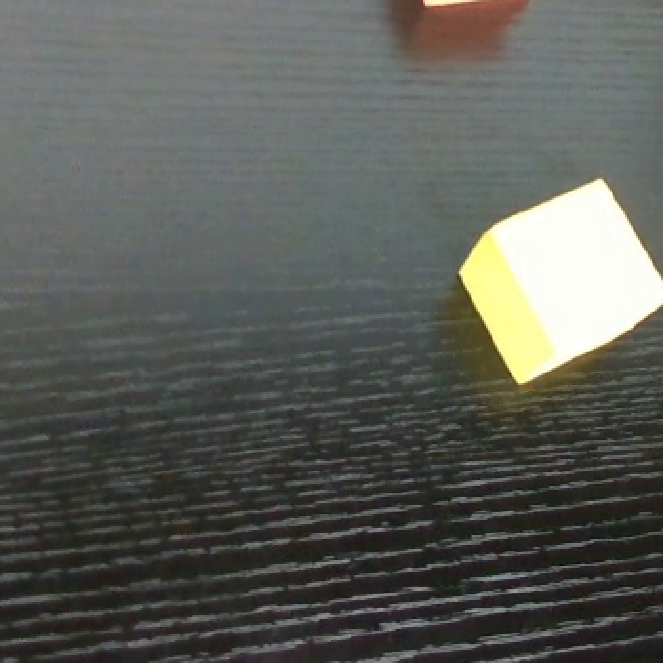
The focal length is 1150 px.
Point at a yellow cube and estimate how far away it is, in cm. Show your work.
Position in the image: (561, 277)
Opposite edges: (484, 319), (637, 238)
Size in pixels = sqrt((637 - 484)**2 + (319 - 238)**2) = 173 px
Actual size ~ 4.8 cm
Depth = focal length * actual size / size in pixels = 1150 * 4.8 / 173 = 31.9 cm
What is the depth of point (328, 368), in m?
0.306
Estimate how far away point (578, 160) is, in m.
0.354
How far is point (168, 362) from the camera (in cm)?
29.6
